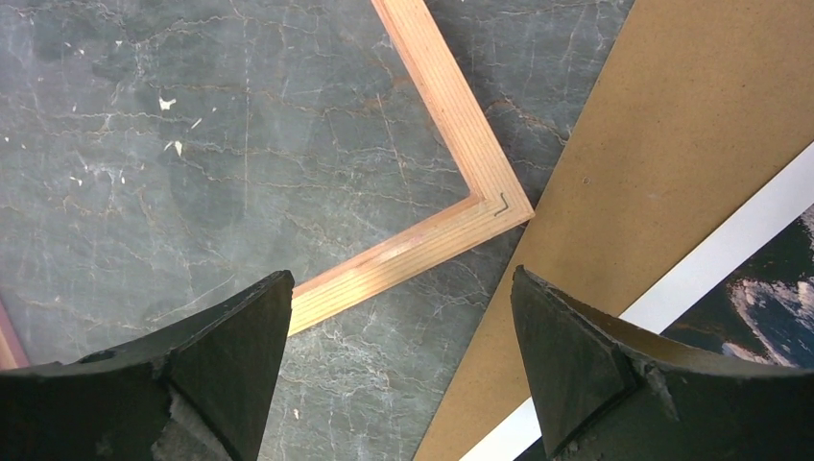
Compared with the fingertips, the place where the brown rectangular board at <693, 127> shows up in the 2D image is higher.
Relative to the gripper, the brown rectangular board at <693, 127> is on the right.
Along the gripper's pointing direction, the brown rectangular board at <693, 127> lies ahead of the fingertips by 5.8 cm.
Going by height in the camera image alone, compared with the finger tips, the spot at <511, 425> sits lower.
